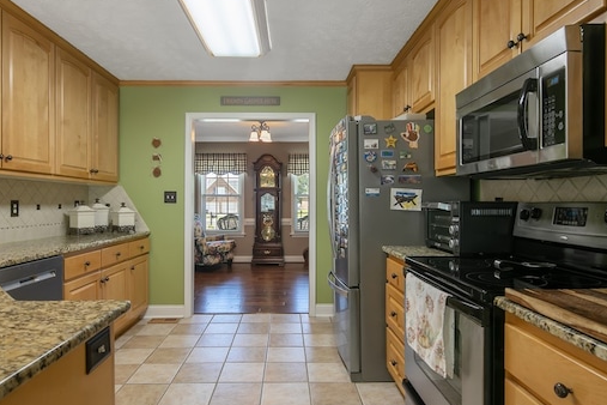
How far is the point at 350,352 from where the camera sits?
7.67 ft

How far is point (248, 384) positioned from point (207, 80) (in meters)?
2.76

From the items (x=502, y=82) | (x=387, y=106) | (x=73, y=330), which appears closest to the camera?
(x=73, y=330)

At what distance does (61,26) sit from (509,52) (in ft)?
9.06

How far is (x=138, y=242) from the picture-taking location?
129 inches

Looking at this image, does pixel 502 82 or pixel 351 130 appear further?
pixel 351 130

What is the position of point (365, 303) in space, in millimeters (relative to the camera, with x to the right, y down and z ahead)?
(403, 659, 2346)

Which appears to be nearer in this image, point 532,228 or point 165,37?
point 532,228

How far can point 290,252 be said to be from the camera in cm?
700

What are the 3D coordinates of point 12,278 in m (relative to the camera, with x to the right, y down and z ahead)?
(-1.53, 0.40, 1.81)

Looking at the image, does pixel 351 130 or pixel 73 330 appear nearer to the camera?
pixel 73 330

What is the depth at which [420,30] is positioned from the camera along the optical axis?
2469mm

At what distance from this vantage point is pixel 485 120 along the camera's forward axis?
5.46 feet

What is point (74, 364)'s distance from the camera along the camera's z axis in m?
0.78

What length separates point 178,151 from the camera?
3565 millimetres

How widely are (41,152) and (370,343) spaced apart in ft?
8.47

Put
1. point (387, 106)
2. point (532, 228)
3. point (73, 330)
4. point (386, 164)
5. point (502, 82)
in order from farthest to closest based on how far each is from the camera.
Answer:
point (387, 106)
point (386, 164)
point (532, 228)
point (502, 82)
point (73, 330)

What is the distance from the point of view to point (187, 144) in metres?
3.57

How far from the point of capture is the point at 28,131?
227 centimetres

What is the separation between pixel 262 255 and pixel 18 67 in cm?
484

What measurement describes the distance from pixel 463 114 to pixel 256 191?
5.21m

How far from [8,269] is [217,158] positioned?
17.2 feet

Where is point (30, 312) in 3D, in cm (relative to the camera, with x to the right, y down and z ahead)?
(-67, 27, 85)
